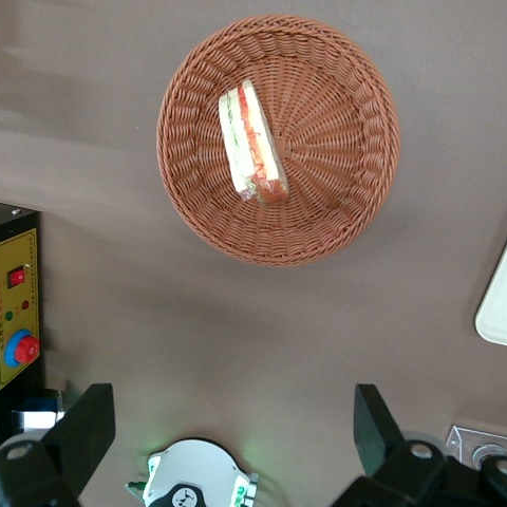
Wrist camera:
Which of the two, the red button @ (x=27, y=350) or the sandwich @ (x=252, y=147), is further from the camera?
red button
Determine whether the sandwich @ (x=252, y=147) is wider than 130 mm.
No
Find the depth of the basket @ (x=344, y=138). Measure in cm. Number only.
51.6
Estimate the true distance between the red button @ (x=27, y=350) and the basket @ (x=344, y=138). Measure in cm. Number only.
56.0
